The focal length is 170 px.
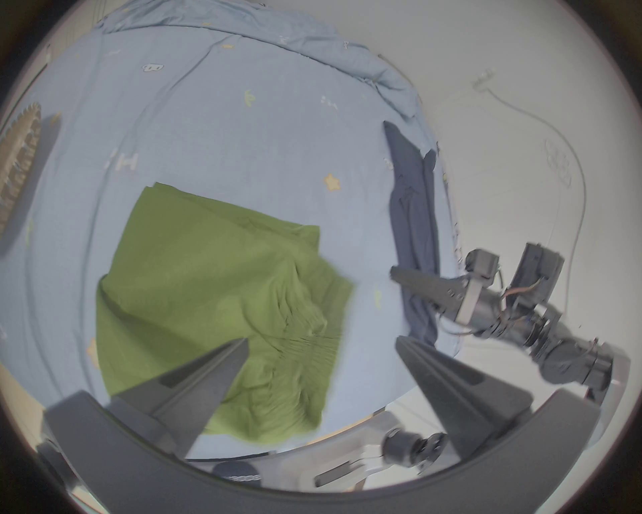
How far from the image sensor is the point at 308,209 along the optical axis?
0.880 feet

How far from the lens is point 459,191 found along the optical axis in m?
0.65

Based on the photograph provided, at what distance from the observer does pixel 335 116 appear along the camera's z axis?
34.1 centimetres

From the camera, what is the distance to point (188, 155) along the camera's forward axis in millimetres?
177

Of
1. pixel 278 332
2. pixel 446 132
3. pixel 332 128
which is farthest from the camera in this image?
pixel 446 132

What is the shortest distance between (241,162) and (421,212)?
1.579 ft

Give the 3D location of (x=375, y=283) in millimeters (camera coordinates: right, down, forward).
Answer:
(106, 51, 326)

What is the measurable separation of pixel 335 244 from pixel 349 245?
0.03m

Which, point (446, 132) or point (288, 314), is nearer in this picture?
point (288, 314)

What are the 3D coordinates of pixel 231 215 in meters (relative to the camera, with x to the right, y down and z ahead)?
(-0.105, -0.049, 0.186)

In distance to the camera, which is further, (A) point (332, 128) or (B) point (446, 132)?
(B) point (446, 132)

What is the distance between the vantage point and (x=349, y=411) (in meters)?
0.26

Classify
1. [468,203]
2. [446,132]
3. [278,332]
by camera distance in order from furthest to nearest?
[446,132]
[468,203]
[278,332]

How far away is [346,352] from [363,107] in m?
0.65

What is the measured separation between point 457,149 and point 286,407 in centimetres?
118.7

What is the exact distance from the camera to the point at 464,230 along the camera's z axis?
62.0 cm

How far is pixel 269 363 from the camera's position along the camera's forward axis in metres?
0.20

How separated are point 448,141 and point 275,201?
1.07 meters

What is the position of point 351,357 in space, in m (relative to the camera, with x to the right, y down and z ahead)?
(0.053, 0.176, 0.274)

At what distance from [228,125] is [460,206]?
35.43 inches

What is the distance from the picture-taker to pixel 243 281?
0.599 ft

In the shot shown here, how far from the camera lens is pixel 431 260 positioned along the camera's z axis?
1.503 feet

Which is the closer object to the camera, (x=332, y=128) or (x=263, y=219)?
(x=263, y=219)
